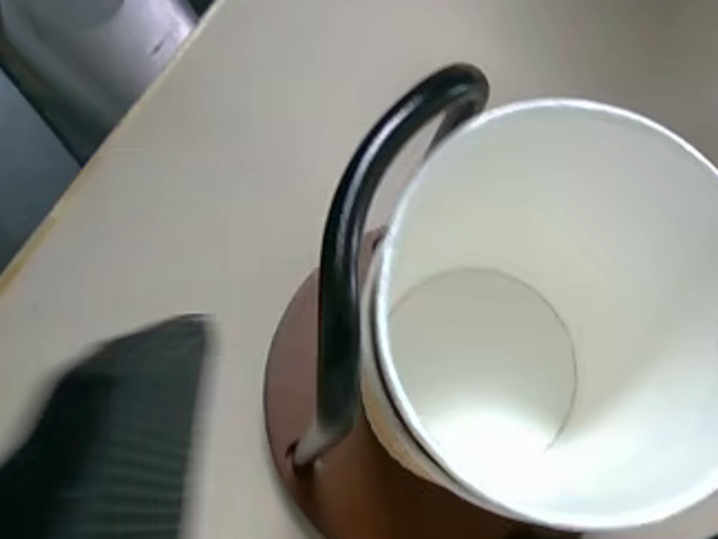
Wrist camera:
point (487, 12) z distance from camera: 28.4 centimeters
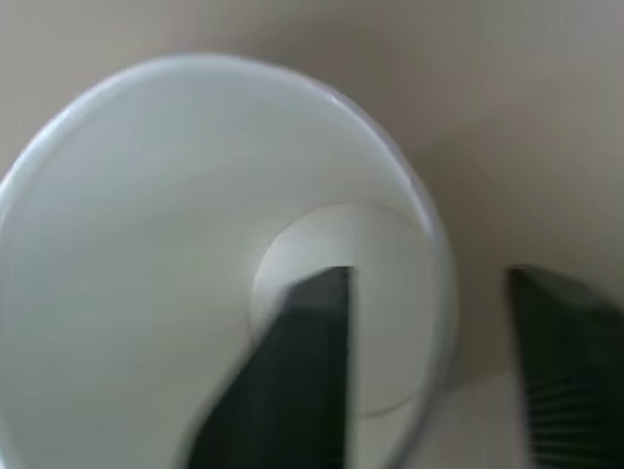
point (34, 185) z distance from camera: 11.3 centimeters
